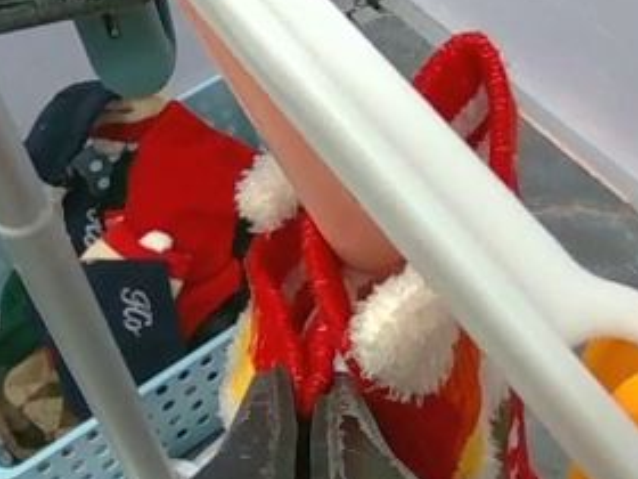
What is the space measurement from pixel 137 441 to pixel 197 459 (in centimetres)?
6.5

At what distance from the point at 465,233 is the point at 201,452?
0.466m

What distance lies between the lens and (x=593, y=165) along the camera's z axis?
0.706m

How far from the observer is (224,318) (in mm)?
591

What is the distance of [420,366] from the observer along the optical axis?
13.0cm

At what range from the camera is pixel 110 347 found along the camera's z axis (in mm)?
439

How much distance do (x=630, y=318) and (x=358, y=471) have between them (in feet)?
0.102

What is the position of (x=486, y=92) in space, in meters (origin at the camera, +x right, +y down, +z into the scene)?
(0.025, -0.022, 0.148)

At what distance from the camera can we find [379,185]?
0.308 ft

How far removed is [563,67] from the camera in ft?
2.398

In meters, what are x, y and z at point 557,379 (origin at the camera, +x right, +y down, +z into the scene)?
(0.021, 0.013, 0.088)

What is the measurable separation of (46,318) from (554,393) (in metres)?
0.356

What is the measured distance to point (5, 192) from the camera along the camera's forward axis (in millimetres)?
358

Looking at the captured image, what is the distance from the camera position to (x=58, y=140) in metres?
0.636

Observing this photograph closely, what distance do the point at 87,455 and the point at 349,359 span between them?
431 millimetres

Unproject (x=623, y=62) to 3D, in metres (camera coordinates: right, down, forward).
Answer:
(0.205, -0.118, 0.667)

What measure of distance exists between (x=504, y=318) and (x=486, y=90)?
65mm

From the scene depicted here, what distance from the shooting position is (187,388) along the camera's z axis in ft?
1.803
